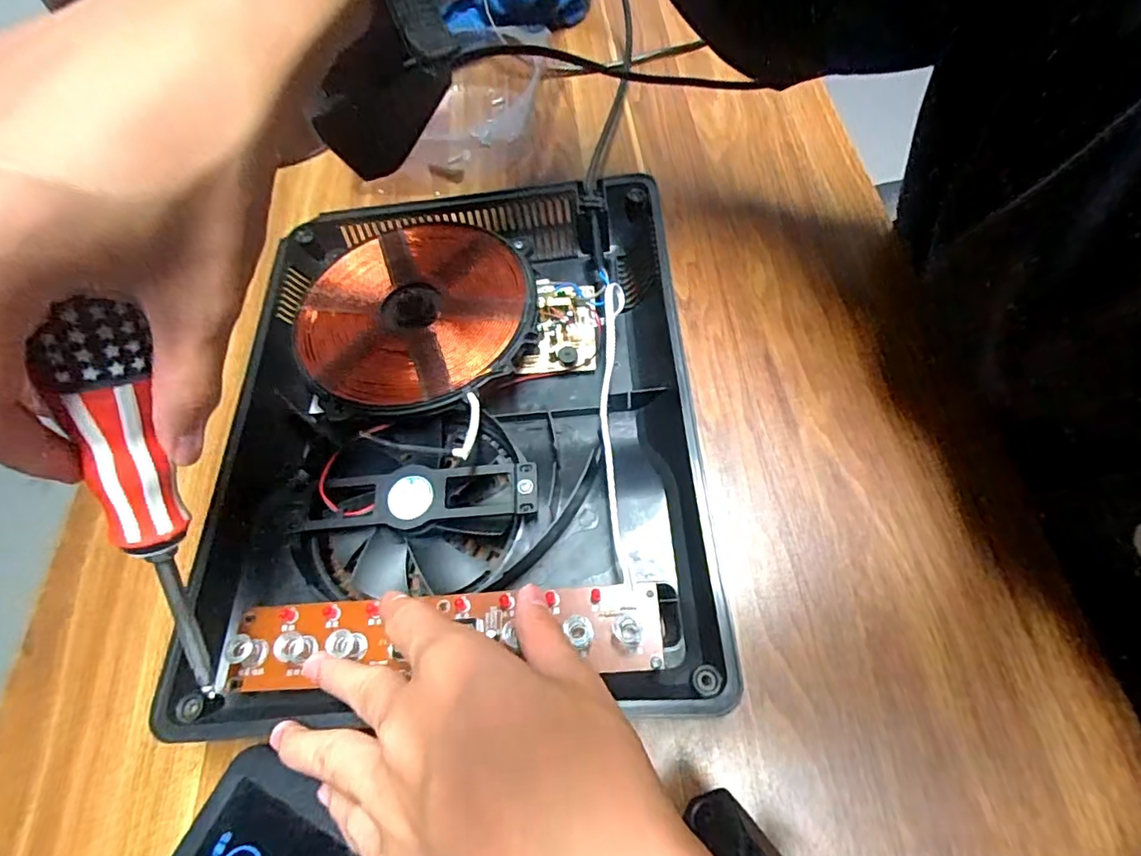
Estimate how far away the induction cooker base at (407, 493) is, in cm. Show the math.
Endpoints: (158, 678), (741, 674)
Real span ≈ 35.7 cm
Span in pixels = √((741 − 158)² + (678 − 674)²) = 583 px
Focal length ≈ 560 px
Distance = focal length × real span ÷ span in pixels = 560 × 35.7 ÷ 583 = 34.3 cm
